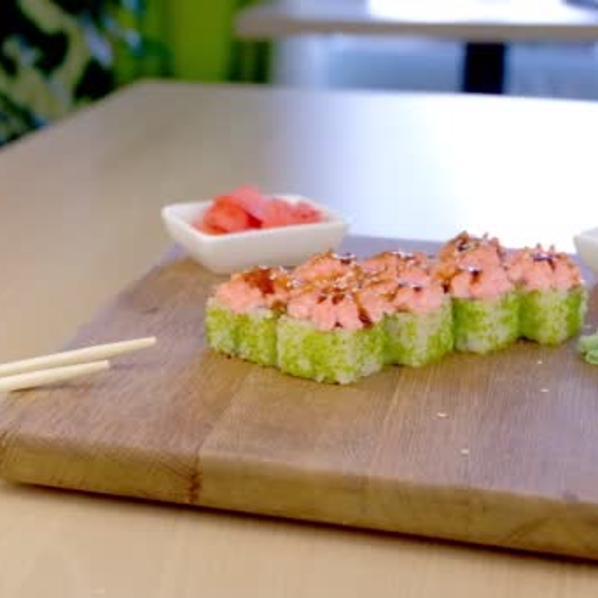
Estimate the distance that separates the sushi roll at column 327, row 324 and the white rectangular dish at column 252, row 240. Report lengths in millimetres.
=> Looks like 162 mm.
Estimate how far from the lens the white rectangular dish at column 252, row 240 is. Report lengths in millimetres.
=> 938 mm.
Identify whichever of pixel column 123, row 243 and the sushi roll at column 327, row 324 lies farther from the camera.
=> Pixel column 123, row 243, it's more distant.
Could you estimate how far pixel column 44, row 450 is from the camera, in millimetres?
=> Roughly 744 mm.
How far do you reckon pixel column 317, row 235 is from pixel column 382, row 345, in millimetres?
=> Around 158 mm, point to point.
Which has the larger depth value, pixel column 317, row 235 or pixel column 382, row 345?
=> Pixel column 317, row 235 is further.
